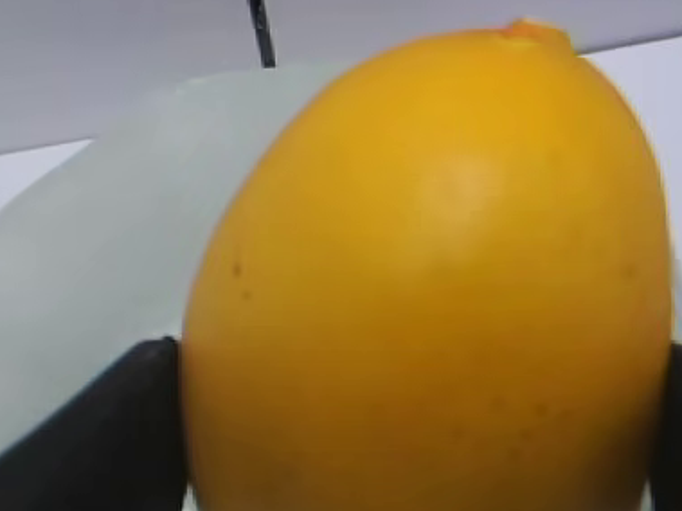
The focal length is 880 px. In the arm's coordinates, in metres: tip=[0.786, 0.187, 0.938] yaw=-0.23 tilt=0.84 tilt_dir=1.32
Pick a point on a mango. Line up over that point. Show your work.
Mango: pixel (434, 292)
Where the gripper would land: (418, 432)
Offset right in the image ≈ 0.000 m
Offset up in the image ≈ 0.006 m
Image right, in the arm's axes = (cos(yaw), sin(yaw)) = (cos(-0.23), sin(-0.23)) = (0.974, -0.228)
Image up, in the arm's axes = (-sin(yaw), cos(yaw)) = (0.228, 0.974)
Move = offset right × image right + offset up × image up = 0.000 × (0.974, -0.228) + 0.006 × (0.228, 0.974) = (0.001, 0.006) m
Target = tip + move = (0.786, 0.187) + (0.001, 0.006) = (0.787, 0.193) m
Length of the move = √(0.001² + 0.006²) = 0.006 m
Lined up already (within 0.02 m)? 0.006 < 0.02, so yes
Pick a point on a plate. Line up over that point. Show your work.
Plate: pixel (40, 292)
Where the gripper would land: (418, 432)
Offset right in the image ≈ -0.101 m
Offset up in the image ≈ 0.059 m
Image right, in the arm's axes = (cos(yaw), sin(yaw)) = (cos(-0.23), sin(-0.23)) = (0.974, -0.228)
Image up, in the arm's axes = (-sin(yaw), cos(yaw)) = (0.228, 0.974)
Move = offset right × image right + offset up × image up = -0.101 × (0.974, -0.228) + 0.059 × (0.228, 0.974) = (-0.085, 0.080) m
Target = tip + move = (0.786, 0.187) + (-0.085, 0.080) = (0.701, 0.267) m
Length of the move = √((-0.085)² + 0.080²) = 0.117 m
Lined up already (within 0.02 m)? 0.117 ≥ 0.02, so no
